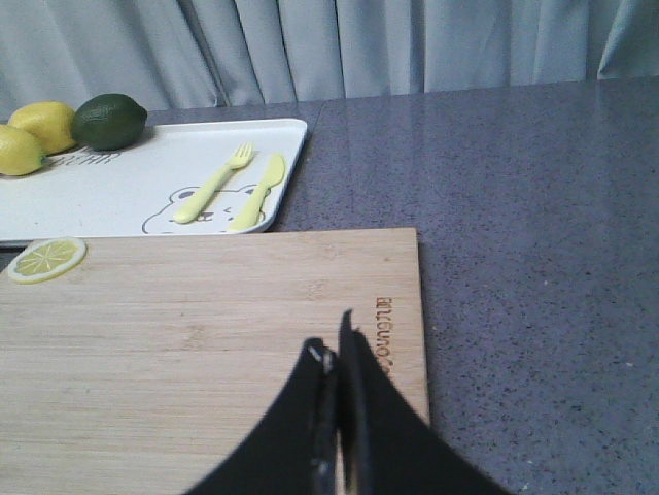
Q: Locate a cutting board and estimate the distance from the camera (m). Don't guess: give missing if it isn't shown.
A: <207, 341>, 0.32 m
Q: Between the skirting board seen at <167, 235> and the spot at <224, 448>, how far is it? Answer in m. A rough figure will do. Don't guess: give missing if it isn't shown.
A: missing
